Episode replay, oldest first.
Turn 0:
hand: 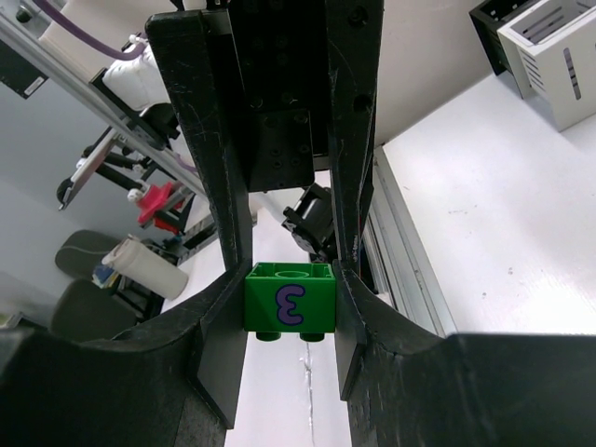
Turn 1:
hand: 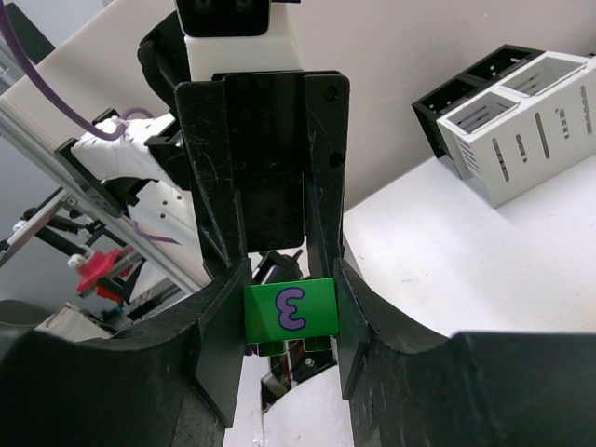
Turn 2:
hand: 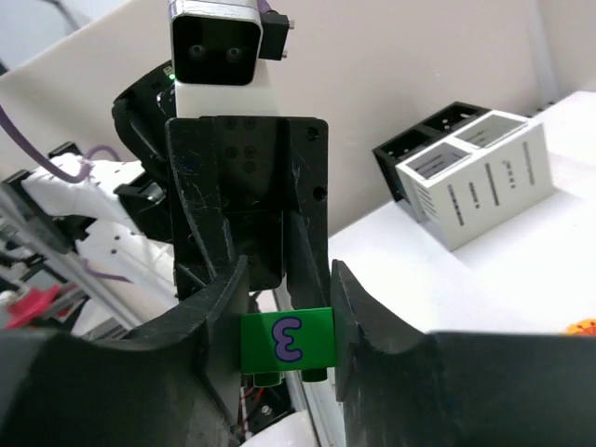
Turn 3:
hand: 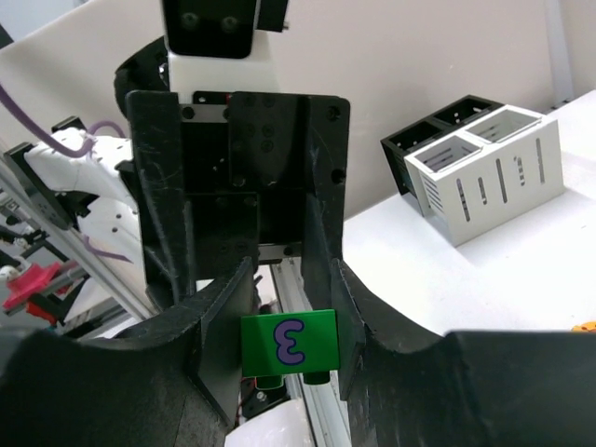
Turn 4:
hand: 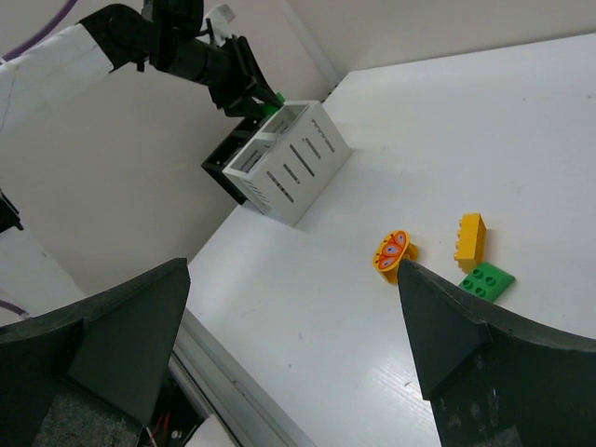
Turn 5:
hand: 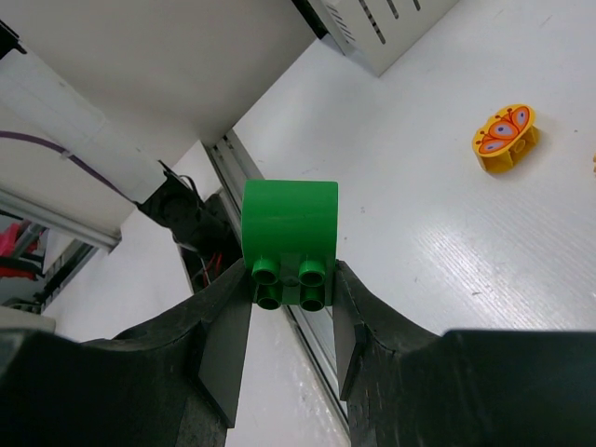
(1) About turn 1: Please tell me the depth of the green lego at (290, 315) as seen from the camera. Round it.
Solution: 13 cm
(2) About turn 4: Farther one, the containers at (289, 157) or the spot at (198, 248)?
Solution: the spot at (198, 248)
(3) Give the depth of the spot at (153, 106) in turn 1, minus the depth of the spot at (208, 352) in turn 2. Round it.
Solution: 58 cm
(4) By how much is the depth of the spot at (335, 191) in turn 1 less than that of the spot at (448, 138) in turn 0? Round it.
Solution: 46 cm
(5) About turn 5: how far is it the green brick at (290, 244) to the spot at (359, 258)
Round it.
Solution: 30 cm
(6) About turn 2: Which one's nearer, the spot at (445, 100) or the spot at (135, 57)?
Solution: the spot at (135, 57)
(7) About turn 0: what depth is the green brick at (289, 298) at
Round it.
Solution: 12 cm
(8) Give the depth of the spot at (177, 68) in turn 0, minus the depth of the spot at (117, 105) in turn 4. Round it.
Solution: -56 cm
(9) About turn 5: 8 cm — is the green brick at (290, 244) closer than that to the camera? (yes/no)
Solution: no
